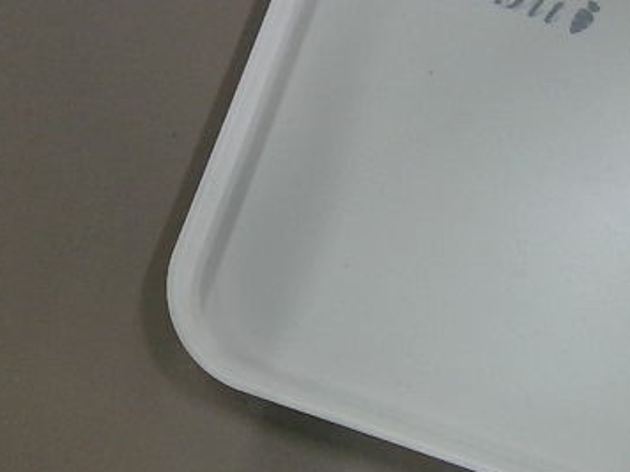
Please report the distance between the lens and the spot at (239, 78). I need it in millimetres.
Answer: 291 mm
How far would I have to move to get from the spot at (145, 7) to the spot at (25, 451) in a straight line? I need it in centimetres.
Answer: 16 cm
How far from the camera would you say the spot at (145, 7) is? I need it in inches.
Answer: 12 in
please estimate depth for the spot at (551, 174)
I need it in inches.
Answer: 12 in
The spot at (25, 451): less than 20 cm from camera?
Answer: nope
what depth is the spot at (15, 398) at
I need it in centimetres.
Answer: 25 cm
